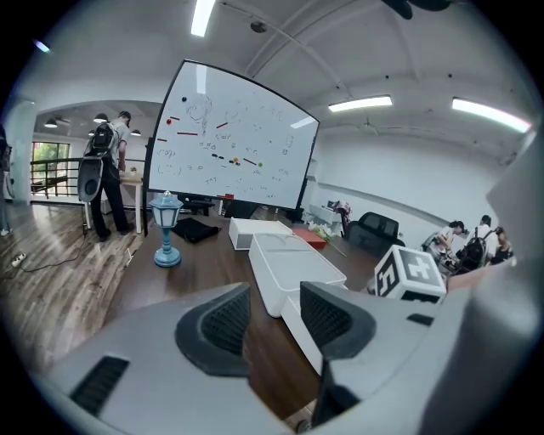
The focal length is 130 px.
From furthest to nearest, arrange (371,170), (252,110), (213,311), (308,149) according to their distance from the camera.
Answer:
(371,170) → (308,149) → (252,110) → (213,311)

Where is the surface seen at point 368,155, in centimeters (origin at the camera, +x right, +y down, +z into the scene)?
(238.0, -156.1, 259.4)

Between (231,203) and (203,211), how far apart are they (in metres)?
0.366

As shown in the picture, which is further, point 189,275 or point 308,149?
point 308,149

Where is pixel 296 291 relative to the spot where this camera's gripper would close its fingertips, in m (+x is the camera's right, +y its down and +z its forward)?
(0.035, 0.088, 0.113)

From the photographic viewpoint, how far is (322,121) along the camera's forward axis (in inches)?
125.55

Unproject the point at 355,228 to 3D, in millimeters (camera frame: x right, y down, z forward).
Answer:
(734, 91, 1029)

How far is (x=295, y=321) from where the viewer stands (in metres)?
0.191

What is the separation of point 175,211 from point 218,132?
27.49 inches

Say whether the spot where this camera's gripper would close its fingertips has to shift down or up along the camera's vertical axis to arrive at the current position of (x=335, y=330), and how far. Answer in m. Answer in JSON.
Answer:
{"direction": "down", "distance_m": 0.018}

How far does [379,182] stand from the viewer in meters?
2.414

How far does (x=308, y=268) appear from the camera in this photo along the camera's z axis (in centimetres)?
31.2

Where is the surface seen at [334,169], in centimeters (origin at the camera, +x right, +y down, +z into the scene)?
(177.7, -141.7, 339.7)

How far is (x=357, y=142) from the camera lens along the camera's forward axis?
2.796 meters

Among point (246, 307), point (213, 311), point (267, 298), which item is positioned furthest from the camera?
point (267, 298)

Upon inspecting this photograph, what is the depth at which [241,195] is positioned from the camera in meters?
0.923

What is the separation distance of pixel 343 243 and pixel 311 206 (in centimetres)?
282.0

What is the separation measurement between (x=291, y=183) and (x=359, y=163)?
2.886 meters

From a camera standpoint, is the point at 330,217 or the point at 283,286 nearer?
the point at 283,286

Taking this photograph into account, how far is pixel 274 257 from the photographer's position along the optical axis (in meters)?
0.324

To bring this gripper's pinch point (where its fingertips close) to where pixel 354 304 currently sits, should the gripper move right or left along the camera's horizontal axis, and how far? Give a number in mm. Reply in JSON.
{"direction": "right", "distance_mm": 40}

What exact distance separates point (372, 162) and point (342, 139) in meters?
1.189

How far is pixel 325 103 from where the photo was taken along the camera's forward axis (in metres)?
2.284

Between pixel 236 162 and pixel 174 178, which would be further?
pixel 236 162

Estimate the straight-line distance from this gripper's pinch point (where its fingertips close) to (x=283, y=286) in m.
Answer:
0.139

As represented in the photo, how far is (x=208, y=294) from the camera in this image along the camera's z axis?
78mm

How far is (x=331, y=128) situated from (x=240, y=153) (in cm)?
370.9
